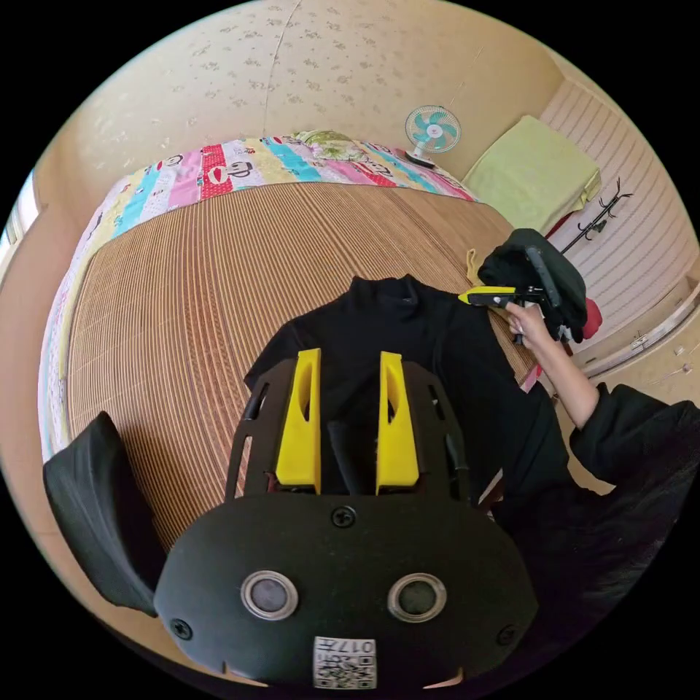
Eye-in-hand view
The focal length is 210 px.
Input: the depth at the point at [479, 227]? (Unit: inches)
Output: 28.7 in
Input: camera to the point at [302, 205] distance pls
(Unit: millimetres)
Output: 470 mm
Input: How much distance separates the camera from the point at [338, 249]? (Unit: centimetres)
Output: 42.8 cm
